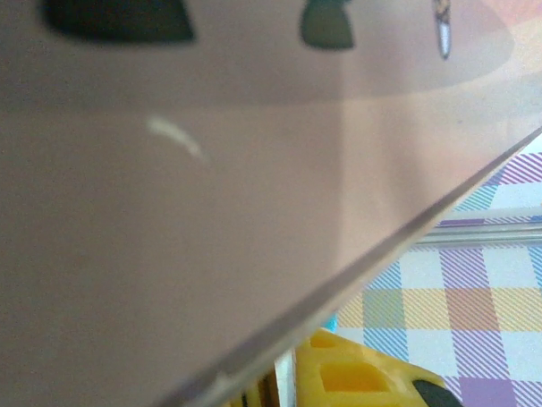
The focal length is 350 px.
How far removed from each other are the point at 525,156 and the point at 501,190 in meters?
0.100

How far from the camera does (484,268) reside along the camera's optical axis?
759 mm

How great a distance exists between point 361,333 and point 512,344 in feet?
0.931

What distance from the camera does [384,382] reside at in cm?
6.5

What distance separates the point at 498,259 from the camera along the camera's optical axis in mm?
761

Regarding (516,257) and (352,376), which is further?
(516,257)

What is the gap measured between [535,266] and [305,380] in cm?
87.1

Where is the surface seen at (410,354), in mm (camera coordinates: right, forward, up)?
(288, 717, -311)

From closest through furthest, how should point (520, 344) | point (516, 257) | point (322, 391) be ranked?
1. point (322, 391)
2. point (520, 344)
3. point (516, 257)

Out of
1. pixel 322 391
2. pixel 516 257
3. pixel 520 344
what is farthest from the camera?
pixel 516 257

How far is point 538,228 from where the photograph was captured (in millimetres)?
744

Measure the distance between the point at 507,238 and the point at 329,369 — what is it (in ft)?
2.815

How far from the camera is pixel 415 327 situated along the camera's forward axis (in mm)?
741

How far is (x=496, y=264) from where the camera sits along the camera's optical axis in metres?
0.756

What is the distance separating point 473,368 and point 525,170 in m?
0.386

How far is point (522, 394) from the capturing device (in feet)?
2.079

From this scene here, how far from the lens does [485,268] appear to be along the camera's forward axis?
2.491 ft

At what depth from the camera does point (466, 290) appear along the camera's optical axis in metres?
0.748

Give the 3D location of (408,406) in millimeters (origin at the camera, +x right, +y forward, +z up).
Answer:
(22, 56, -33)

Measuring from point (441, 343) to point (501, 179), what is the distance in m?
0.346

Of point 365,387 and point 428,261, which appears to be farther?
point 428,261

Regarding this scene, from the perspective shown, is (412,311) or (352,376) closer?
(352,376)

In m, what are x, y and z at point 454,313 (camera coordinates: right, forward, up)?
(0.386, 0.733, -0.231)
